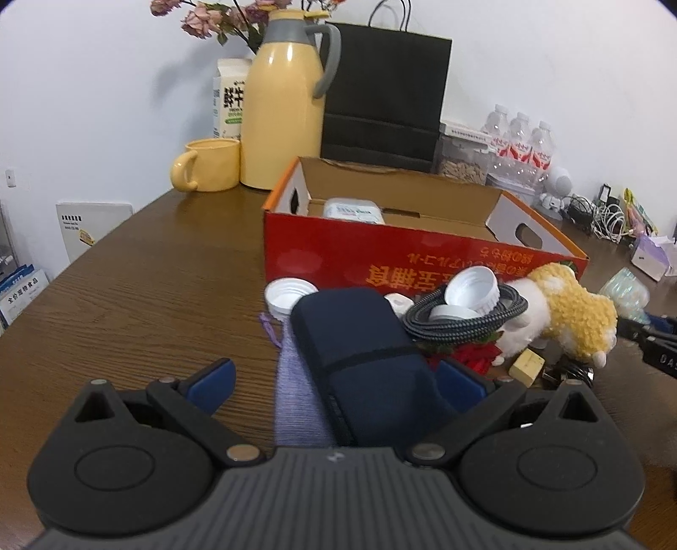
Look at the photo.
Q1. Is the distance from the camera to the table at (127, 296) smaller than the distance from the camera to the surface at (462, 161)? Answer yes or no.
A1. Yes

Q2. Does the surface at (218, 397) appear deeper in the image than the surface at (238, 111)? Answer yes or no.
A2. No

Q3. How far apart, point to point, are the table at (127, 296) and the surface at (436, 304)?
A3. 10.4 in

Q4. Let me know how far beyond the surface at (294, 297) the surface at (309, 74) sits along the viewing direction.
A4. 6.6 in

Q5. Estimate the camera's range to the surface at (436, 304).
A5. 8.7 in

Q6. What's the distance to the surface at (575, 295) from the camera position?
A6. 7.8 in

